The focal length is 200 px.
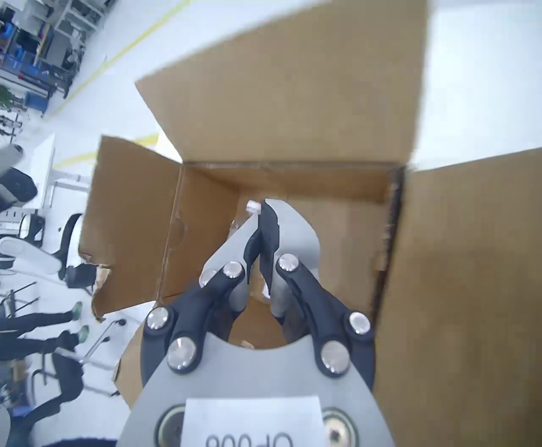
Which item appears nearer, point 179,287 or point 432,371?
point 432,371

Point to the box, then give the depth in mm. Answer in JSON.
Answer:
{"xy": [296, 106], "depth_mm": 174}

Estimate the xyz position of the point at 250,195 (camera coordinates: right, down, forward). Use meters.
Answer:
(-0.025, -0.044, 0.441)

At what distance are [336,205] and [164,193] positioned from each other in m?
0.278

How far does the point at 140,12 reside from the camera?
94.45 inches

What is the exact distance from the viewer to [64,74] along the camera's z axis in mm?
3489

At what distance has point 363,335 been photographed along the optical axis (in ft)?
0.211

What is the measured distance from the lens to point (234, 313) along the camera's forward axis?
0.089 metres

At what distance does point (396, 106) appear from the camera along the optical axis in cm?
13.9

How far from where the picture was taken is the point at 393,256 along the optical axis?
0.522 ft

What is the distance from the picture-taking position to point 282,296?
8.7 centimetres

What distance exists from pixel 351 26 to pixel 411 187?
12.2cm

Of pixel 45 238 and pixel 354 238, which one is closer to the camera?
pixel 354 238

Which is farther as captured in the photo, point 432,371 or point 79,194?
point 79,194

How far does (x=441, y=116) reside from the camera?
277 mm

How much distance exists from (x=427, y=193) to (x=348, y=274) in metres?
0.209

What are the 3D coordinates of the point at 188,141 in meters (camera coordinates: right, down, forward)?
(-0.102, -0.105, 0.283)

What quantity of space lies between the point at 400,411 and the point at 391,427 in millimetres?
17
